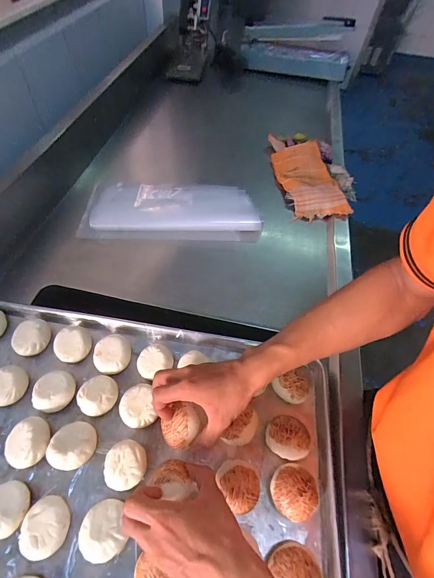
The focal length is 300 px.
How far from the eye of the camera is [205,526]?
294 millimetres

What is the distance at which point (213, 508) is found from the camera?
31.1 cm

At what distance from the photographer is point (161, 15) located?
1145 mm

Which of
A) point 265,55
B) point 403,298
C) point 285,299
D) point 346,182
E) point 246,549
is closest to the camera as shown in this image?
point 246,549

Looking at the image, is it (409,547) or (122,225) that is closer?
(409,547)

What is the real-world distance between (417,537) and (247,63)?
1.65 metres

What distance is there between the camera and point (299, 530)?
0.40 metres

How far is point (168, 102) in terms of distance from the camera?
1.22m

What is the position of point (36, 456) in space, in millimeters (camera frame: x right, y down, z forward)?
(-231, 213, 389)

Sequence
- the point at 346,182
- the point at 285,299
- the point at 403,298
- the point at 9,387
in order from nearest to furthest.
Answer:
the point at 403,298, the point at 9,387, the point at 285,299, the point at 346,182

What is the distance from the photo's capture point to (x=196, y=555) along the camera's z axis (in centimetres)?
28.1

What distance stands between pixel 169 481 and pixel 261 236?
0.51m

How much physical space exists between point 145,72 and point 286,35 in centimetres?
68.1

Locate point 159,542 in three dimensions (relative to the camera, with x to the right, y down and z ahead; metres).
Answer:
(-0.054, 0.236, 0.287)

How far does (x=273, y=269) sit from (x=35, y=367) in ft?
1.58

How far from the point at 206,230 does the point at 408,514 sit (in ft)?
1.82

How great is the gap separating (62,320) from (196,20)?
1.20 meters

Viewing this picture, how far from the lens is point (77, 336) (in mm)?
481

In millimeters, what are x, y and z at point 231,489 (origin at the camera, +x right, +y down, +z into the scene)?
(18, 246, 378)

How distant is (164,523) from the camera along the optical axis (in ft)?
0.96

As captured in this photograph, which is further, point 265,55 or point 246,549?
point 265,55

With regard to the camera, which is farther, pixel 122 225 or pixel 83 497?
pixel 122 225

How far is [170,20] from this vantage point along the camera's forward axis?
3.795 ft
